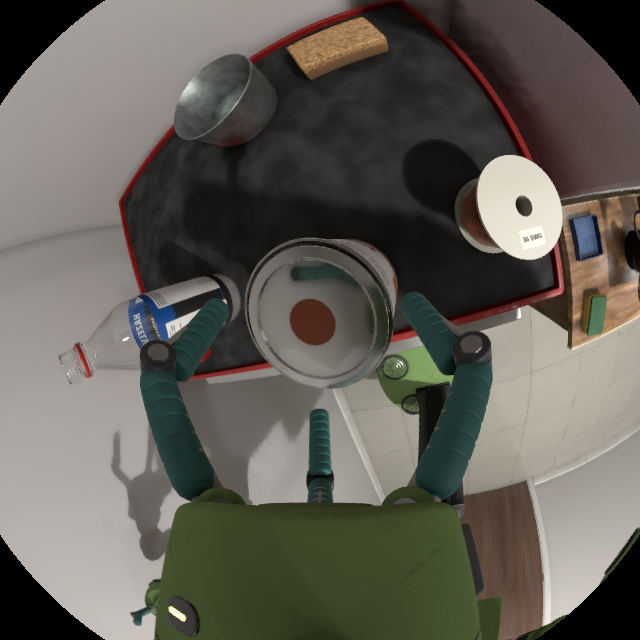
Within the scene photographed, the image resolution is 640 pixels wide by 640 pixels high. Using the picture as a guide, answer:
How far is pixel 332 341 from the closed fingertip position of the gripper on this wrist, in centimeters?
2.5

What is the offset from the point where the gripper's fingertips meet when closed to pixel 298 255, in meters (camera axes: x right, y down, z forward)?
(-0.011, -0.056, 0.009)

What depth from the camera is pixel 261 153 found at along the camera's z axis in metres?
0.235

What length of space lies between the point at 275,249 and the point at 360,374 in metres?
0.100

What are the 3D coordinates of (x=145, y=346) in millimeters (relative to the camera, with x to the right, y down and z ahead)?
(-60, 9, 64)

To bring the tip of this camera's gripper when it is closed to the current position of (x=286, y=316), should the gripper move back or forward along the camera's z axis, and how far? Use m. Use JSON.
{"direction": "forward", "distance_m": 0.028}

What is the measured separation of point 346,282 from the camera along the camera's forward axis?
0.135 m

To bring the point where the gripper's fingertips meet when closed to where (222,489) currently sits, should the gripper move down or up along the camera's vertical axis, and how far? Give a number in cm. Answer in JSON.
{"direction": "down", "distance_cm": 2.6}

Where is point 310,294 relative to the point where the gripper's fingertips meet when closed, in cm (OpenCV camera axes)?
(-0.4, -3.3, 1.7)

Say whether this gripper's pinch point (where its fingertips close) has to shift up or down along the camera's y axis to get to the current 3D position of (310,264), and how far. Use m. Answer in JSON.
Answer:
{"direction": "up", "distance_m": 0.051}

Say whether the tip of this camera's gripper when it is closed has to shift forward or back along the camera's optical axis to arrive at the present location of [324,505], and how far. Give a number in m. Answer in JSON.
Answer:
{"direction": "back", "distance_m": 0.086}

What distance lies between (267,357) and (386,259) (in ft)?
0.486

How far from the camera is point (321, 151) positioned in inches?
8.42

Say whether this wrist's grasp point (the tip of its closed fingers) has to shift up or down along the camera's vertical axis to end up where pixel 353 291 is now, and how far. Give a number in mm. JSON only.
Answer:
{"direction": "up", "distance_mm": 34}

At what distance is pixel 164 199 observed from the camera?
0.311m

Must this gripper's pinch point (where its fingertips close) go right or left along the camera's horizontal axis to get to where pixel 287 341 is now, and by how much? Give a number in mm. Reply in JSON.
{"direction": "left", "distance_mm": 21}

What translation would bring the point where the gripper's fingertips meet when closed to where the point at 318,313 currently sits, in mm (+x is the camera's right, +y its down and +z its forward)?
(1, -21, 19)

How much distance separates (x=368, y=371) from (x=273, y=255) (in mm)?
100

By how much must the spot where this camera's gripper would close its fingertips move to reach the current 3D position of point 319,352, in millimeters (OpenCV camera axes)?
(2, 5, 28)

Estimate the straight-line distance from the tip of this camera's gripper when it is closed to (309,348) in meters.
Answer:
0.031
